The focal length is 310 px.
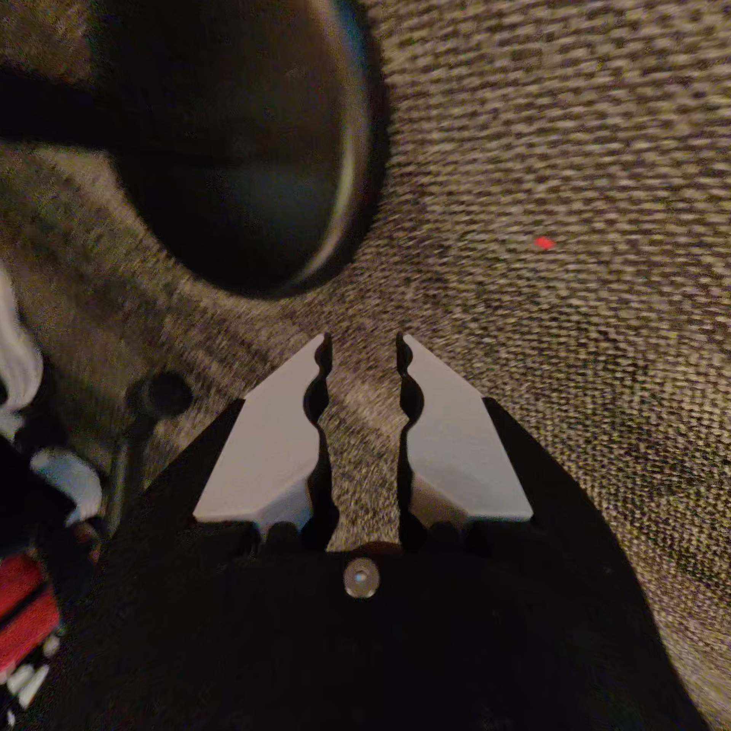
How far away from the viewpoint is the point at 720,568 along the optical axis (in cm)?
28.9

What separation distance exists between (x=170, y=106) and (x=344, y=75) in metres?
0.129

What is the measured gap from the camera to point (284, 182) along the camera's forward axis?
21.8 centimetres

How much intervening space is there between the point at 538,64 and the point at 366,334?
20.9cm

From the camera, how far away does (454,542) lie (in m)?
0.058

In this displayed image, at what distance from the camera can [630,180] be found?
18.7 cm

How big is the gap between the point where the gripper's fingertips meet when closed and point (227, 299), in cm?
22.9

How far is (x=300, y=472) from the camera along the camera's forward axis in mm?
70

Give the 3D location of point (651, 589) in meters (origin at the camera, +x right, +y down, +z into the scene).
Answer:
(0.305, 0.239, 0.327)

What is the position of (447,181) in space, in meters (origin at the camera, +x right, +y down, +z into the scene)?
(0.057, -0.130, 0.216)

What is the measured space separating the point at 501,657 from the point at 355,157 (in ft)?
0.794

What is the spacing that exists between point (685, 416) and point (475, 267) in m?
0.200

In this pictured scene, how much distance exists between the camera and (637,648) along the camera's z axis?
45 mm

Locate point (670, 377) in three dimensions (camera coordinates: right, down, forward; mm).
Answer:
(227, 9, 229)

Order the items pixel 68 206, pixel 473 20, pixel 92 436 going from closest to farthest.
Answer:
pixel 473 20 → pixel 68 206 → pixel 92 436

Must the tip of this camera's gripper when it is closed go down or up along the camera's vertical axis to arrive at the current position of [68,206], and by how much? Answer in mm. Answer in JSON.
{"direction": "up", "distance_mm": 155}

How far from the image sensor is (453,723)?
3.7 cm

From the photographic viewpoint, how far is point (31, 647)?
46.49 inches

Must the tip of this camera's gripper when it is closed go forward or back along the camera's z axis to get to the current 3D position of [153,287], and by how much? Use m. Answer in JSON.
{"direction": "forward", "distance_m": 0.193}

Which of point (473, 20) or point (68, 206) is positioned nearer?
point (473, 20)

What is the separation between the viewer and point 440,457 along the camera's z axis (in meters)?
0.075

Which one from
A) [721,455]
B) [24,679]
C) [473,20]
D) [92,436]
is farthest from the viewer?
[24,679]

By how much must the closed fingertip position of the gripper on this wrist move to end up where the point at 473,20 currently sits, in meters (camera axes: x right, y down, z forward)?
(0.062, -0.183, 0.023)

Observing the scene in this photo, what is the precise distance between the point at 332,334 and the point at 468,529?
25.4 cm

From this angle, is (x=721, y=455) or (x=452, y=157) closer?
(x=452, y=157)

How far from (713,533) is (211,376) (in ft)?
1.757

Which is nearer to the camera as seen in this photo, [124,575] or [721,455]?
[124,575]
